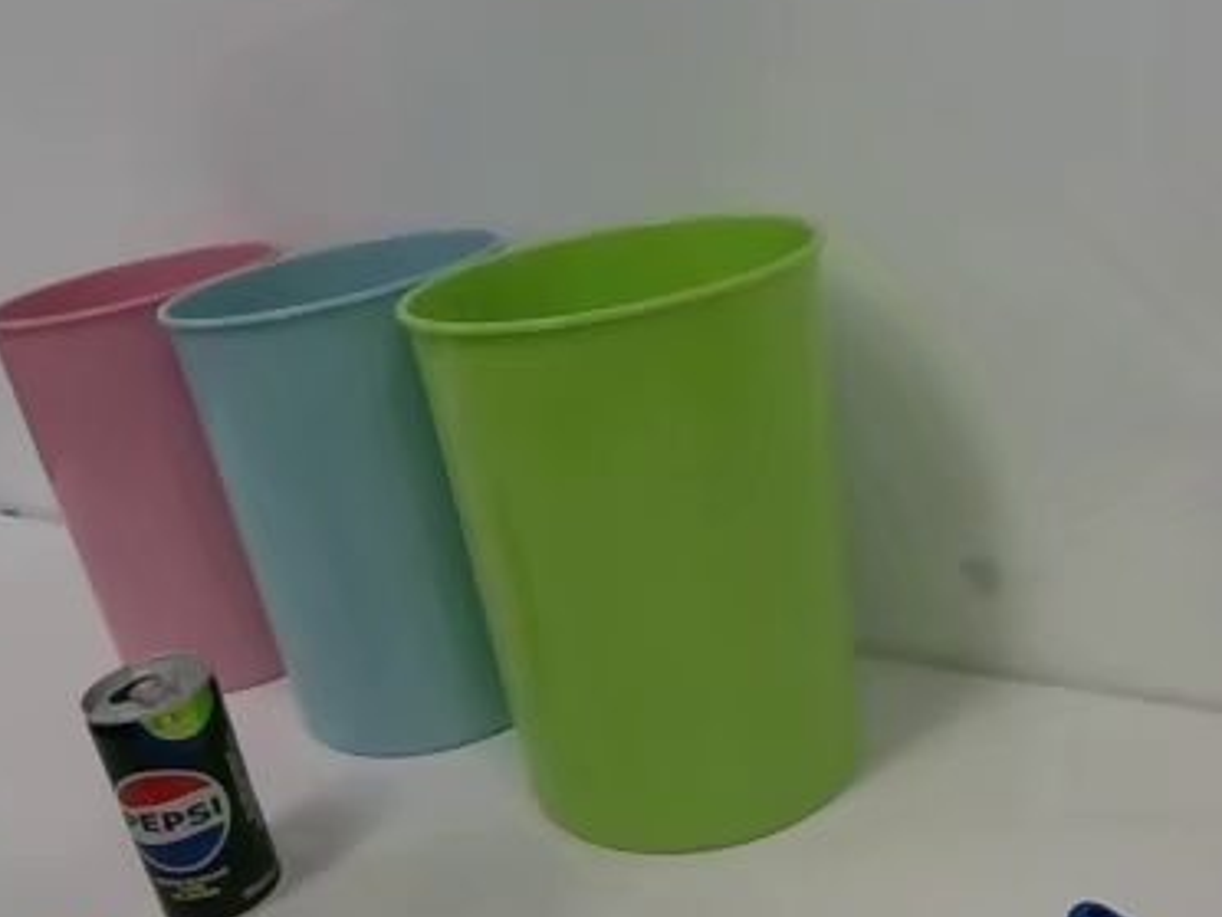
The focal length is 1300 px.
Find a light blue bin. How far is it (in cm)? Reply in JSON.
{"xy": [320, 432], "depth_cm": 55.3}
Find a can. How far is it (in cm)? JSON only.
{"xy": [172, 754], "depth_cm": 49.9}
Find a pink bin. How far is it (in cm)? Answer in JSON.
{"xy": [106, 402], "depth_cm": 64.4}
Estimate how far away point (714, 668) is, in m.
0.481
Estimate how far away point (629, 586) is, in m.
0.466
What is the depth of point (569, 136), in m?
0.605
